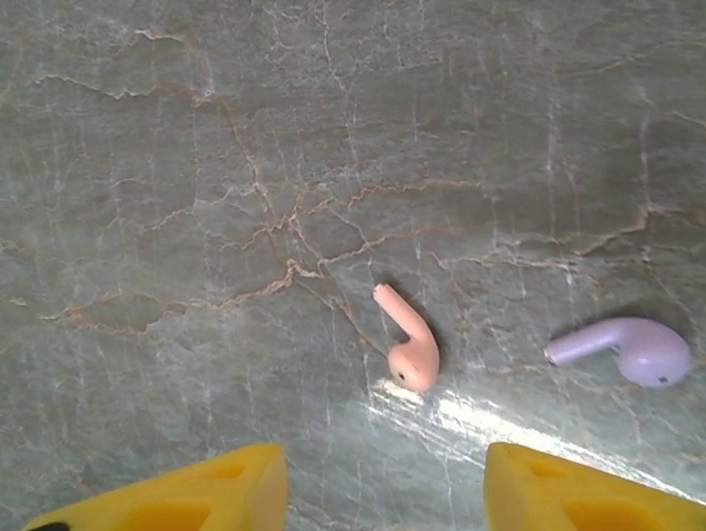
closer one (the grey marbled table @ 150,153, the loose salmon-pink earbud @ 416,366) = the loose salmon-pink earbud
closer to camera (the spot at pixel 263,100 vs the lilac earbud @ 626,348) = the lilac earbud @ 626,348
the spot at pixel 238,227 depth (from camera) = 18.4 cm
the spot at pixel 128,93 or the spot at pixel 559,386 farther away = the spot at pixel 128,93
farther from camera (the spot at pixel 569,514 vs the spot at pixel 481,39) = the spot at pixel 481,39
distance camera to the spot at pixel 442,47 = 13.9 cm
dist the spot at pixel 559,386 to the lilac earbud @ 626,348 = 2.4 cm
